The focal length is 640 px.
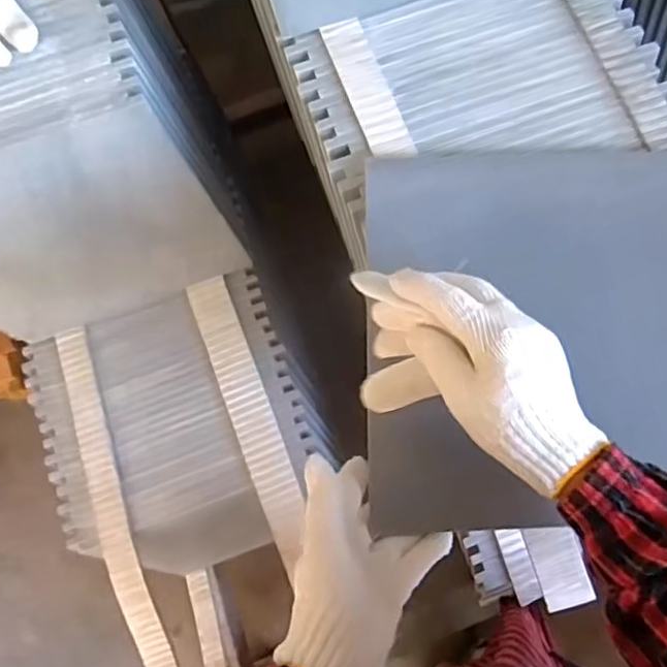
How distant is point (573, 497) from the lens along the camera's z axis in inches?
13.47

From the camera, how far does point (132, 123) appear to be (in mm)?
630

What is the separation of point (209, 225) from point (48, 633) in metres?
0.87

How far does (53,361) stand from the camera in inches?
35.38

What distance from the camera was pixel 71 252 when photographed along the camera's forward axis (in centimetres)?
77.0

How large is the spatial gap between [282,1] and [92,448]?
22.71 inches

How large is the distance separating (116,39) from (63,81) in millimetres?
62

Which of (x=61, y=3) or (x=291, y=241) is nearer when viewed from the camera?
(x=61, y=3)

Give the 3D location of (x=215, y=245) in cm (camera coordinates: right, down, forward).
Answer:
(-13.8, -10.9, 82.2)

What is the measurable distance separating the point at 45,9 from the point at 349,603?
0.60 metres

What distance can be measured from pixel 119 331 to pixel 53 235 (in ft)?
0.60

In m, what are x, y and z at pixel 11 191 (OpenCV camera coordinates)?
(-0.296, -0.135, 0.661)

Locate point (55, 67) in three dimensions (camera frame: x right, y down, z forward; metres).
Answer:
(-0.248, -0.245, 0.632)

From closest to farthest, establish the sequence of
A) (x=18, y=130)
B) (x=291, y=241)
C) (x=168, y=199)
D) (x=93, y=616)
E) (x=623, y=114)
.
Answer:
(x=623, y=114)
(x=18, y=130)
(x=168, y=199)
(x=93, y=616)
(x=291, y=241)

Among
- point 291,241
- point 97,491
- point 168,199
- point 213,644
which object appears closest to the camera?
point 168,199

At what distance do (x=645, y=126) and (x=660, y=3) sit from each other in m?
0.30

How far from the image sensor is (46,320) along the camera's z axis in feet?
2.88

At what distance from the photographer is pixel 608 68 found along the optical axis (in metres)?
0.55

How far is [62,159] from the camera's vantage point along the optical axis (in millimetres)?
636

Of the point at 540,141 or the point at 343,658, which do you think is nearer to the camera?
the point at 343,658

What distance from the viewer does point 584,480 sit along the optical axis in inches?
13.33

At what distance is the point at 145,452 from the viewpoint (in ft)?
2.81

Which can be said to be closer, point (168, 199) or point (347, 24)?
point (347, 24)
